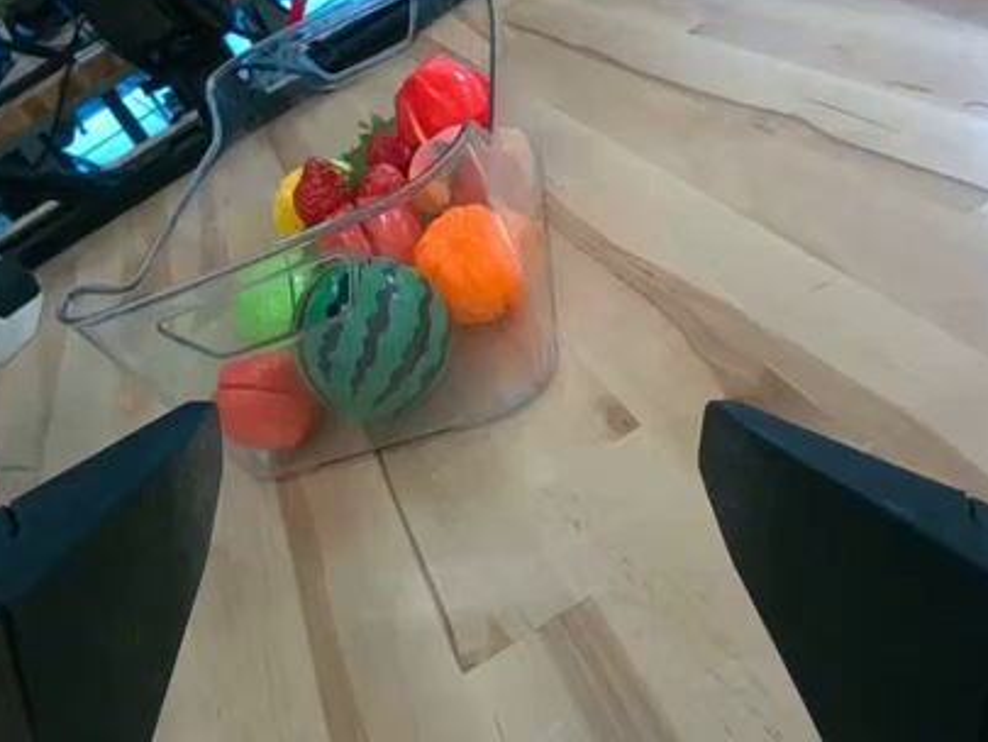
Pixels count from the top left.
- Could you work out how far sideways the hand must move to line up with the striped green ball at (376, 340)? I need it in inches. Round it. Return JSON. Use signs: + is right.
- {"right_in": -1}
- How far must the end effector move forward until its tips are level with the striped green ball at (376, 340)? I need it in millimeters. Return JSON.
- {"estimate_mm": 168}
